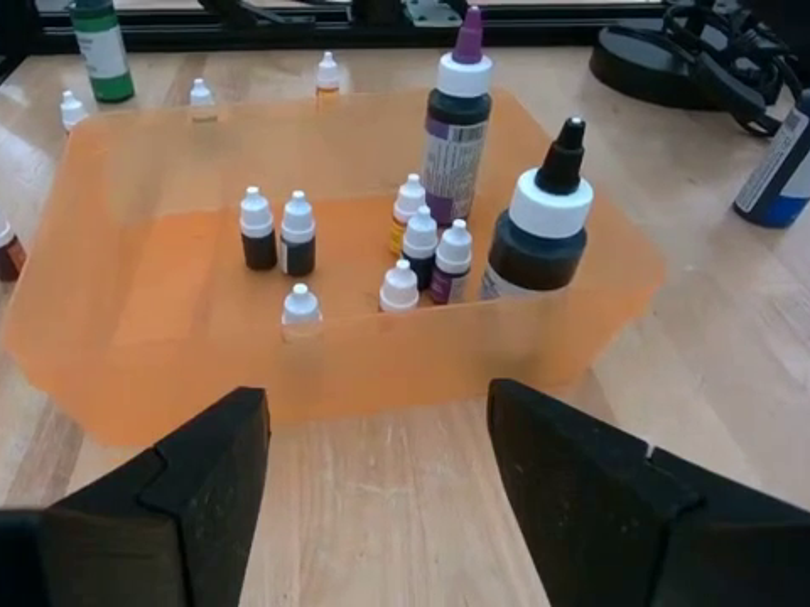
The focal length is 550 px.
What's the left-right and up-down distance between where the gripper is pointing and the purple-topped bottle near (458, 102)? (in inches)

right 2.2 inches / up 2.2 inches

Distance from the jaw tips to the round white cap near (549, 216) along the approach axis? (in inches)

about 3.8 inches

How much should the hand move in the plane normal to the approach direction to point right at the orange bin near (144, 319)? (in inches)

left 4.2 inches / down 2.0 inches

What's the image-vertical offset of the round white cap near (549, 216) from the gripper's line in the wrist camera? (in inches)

up 0.7 inches

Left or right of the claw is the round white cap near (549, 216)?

right

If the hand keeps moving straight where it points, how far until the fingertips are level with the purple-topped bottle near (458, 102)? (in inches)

about 8.0 inches

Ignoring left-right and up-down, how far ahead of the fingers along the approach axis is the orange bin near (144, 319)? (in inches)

about 6.6 inches

